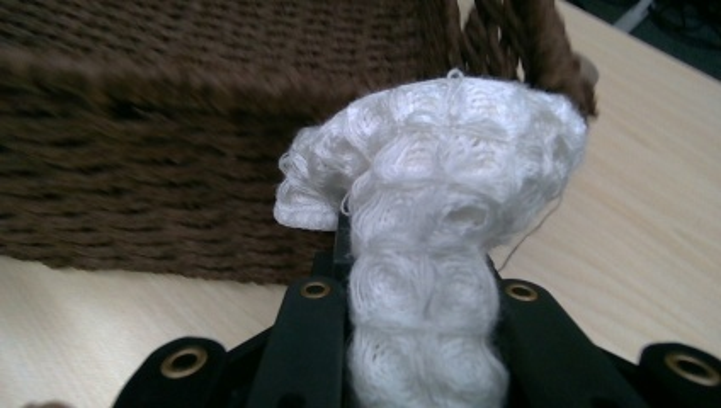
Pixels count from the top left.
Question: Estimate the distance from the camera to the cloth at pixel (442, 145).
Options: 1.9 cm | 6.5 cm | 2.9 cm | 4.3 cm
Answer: 6.5 cm

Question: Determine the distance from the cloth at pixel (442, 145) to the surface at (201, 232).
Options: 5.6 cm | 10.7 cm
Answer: 10.7 cm

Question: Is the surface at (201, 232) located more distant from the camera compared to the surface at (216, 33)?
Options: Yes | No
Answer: No

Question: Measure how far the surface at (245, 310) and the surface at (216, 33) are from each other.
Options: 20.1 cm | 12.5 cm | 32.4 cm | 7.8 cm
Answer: 20.1 cm

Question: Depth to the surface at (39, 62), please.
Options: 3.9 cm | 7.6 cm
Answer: 7.6 cm

